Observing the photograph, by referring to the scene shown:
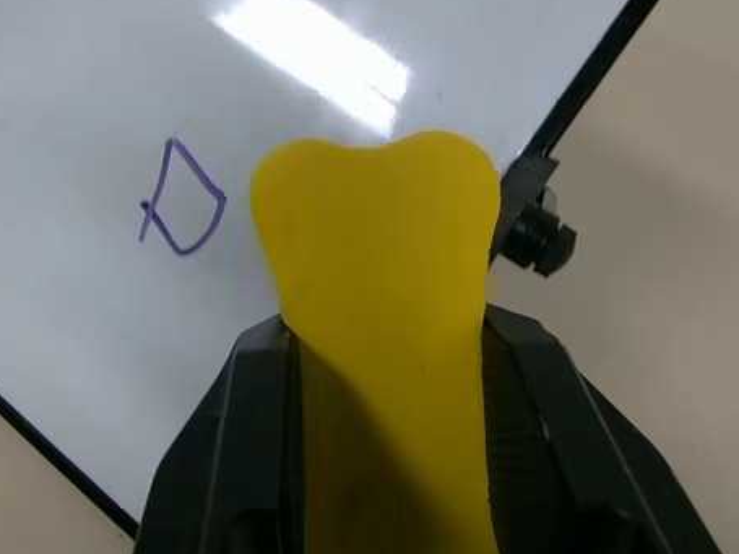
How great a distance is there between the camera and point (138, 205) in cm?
17.3

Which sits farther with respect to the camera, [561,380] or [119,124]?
[119,124]

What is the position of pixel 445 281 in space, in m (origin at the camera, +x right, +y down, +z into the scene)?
(0.010, 0.001, 0.089)

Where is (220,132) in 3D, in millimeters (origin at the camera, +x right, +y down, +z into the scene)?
(-40, -38, 167)

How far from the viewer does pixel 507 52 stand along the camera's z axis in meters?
0.149

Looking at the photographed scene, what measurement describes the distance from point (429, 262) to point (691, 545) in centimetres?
4.4

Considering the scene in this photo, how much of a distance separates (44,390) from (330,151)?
13.8cm

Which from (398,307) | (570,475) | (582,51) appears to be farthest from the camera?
(582,51)

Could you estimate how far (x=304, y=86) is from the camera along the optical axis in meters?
0.162

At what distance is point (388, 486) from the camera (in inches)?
3.44

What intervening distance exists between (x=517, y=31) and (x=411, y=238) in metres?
0.083

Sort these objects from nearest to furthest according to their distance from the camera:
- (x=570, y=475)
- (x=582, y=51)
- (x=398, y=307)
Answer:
(x=570, y=475), (x=398, y=307), (x=582, y=51)

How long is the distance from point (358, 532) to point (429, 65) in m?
0.109

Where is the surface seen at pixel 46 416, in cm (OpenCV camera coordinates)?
(-9.5, 4.1, 18.0)

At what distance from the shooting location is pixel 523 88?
0.148 metres

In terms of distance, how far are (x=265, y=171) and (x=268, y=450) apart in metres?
0.040

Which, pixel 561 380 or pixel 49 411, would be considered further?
pixel 49 411

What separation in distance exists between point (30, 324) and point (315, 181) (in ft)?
0.437

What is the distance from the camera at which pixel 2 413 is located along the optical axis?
18.2 cm

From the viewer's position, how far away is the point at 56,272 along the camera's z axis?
0.585ft

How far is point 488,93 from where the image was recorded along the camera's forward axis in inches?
5.93

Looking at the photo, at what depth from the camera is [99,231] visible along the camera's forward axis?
17.5 cm

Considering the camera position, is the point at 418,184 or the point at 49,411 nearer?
the point at 418,184
